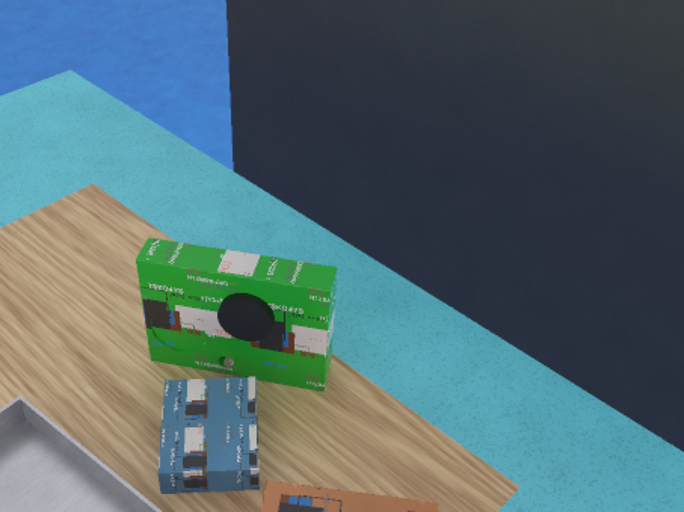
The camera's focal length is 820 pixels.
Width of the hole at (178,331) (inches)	2.0 inches
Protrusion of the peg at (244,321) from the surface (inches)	0.3 inches
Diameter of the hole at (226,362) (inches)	0.6 inches
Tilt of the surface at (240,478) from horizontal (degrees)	89°
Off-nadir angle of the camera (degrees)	50°
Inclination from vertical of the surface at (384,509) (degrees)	90°
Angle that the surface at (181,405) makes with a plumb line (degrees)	90°
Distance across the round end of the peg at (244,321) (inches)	1.8 inches
